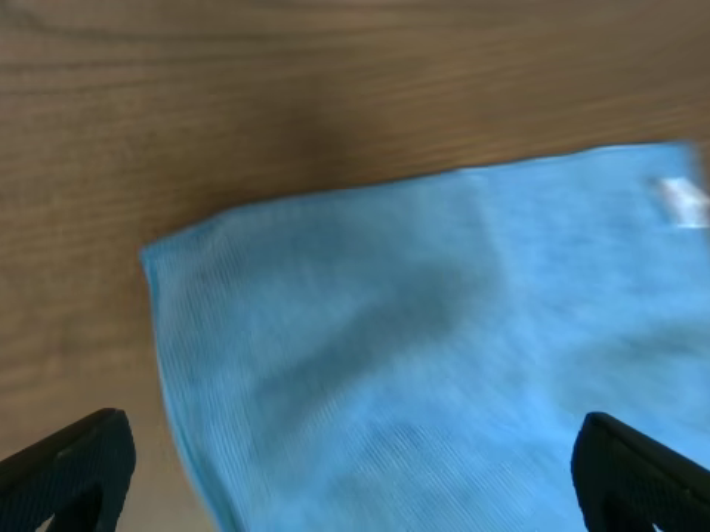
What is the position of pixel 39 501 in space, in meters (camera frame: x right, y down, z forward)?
(-0.046, 0.034, 0.068)

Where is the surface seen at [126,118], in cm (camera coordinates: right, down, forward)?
(-11.2, -7.2, 23.2)

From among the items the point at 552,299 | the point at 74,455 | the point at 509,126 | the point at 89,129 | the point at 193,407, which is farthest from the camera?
the point at 509,126

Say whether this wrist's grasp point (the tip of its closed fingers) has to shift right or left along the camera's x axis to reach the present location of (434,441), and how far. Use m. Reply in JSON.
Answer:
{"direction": "right", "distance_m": 0.038}

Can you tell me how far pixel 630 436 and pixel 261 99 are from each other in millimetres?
223

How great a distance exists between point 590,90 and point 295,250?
0.665 ft

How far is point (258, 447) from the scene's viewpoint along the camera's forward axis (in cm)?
20.5

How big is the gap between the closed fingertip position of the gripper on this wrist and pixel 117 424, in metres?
0.04

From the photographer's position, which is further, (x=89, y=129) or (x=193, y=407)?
(x=89, y=129)

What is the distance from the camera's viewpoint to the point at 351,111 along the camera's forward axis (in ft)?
0.83

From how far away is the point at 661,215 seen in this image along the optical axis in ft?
0.90

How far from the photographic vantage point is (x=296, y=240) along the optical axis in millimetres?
232

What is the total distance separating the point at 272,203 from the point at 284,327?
6.1 cm

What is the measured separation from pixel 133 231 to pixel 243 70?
101 millimetres

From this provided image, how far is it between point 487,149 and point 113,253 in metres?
0.20

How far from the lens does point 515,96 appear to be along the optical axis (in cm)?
27.5

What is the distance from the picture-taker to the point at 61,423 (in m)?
0.20

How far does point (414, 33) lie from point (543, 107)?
85mm

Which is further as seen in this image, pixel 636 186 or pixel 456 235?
pixel 636 186

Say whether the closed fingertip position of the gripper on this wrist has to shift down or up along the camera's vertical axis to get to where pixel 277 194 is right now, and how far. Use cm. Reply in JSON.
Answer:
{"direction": "up", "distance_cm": 6.9}

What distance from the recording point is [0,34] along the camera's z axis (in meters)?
0.23

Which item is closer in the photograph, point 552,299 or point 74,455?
point 74,455

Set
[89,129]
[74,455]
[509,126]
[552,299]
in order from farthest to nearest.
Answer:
[509,126] → [552,299] → [89,129] → [74,455]

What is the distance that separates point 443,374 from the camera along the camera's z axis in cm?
22.9

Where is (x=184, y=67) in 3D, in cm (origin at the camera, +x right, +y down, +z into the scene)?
(-8.8, -10.2, 24.4)

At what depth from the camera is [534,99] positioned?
27.7 cm

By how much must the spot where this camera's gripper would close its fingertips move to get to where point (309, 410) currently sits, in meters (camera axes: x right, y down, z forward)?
(-0.018, 0.030, 0.118)
